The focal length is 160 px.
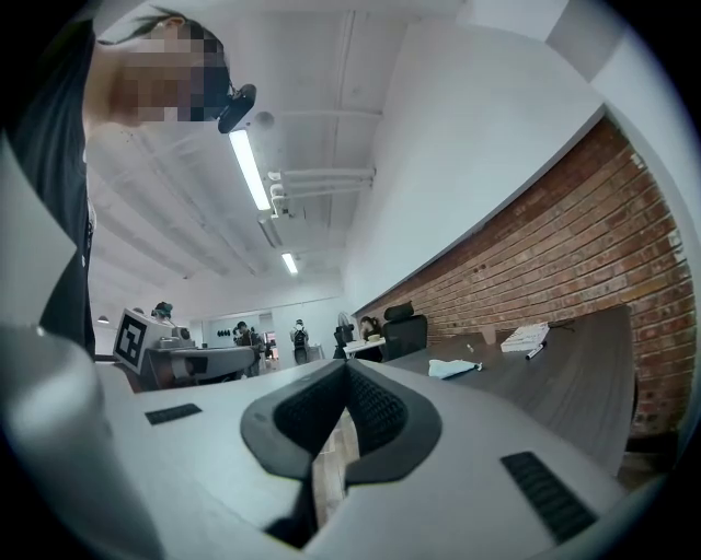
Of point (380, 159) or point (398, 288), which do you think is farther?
point (398, 288)

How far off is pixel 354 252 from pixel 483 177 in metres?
3.036

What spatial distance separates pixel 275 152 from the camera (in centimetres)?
181.1

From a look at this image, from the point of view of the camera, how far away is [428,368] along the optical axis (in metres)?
0.741

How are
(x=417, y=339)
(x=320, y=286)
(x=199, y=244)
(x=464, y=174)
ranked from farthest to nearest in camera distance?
1. (x=320, y=286)
2. (x=199, y=244)
3. (x=417, y=339)
4. (x=464, y=174)

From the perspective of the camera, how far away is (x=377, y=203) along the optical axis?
2104 mm

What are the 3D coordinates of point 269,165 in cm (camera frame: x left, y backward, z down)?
(113.1, -197.8, -163.0)

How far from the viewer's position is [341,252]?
4854 millimetres

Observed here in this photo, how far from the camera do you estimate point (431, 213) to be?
1183 mm

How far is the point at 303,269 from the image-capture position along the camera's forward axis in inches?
221.03

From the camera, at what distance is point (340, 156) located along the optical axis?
6.513ft

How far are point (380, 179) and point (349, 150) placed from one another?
2.063 feet

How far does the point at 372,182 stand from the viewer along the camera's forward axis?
2091 millimetres

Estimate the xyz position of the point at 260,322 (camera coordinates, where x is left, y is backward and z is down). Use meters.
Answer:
(2.949, -5.040, 1.455)

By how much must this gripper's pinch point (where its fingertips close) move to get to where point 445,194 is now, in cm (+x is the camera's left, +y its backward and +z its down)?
(-68.4, -88.2, -64.6)

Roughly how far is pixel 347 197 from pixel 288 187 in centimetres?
118.1

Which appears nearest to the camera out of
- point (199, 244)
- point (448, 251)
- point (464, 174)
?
point (464, 174)

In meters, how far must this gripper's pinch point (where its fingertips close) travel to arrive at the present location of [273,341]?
5.776

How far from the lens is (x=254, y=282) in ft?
17.222

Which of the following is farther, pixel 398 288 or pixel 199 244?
pixel 199 244

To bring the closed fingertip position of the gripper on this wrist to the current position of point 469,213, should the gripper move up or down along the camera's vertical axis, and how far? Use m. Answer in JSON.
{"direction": "up", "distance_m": 0.451}

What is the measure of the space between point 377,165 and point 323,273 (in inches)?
167.93

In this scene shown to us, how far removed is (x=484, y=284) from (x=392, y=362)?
83.4cm

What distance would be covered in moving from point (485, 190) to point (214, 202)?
371.3cm

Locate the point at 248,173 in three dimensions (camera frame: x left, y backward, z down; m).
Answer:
(1.188, -1.585, -1.249)

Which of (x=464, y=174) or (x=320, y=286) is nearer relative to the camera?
(x=464, y=174)

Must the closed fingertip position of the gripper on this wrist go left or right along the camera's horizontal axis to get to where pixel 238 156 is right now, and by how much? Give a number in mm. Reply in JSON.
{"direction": "left", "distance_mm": 1189}
